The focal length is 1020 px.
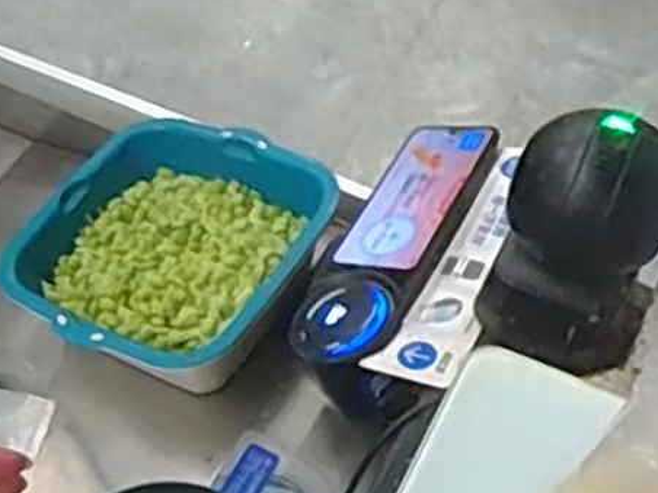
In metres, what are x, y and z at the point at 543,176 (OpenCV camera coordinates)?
(0.122, -0.039, 0.604)

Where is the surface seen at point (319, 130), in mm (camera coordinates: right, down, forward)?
(-23, -241, 2143)

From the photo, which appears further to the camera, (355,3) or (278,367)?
(355,3)

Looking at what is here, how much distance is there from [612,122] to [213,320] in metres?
0.33

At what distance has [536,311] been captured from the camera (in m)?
0.66

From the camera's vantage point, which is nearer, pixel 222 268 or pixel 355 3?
pixel 222 268

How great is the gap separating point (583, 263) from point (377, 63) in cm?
176.2

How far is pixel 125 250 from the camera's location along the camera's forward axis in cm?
84.5

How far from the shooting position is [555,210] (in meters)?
0.59

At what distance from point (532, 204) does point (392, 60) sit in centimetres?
175.9

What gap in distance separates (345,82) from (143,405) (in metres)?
1.56

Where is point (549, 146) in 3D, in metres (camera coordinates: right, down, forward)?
(0.125, -0.057, 0.606)

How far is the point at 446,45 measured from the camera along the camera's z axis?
2396 mm

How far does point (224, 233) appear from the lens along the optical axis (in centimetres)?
84.0

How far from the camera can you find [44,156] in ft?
3.41

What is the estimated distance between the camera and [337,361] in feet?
2.27

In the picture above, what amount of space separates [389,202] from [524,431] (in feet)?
0.95

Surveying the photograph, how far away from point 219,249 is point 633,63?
5.973 feet

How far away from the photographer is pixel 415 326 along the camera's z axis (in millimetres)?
703

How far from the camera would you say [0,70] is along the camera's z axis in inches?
42.29

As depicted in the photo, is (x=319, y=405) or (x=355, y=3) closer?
(x=319, y=405)
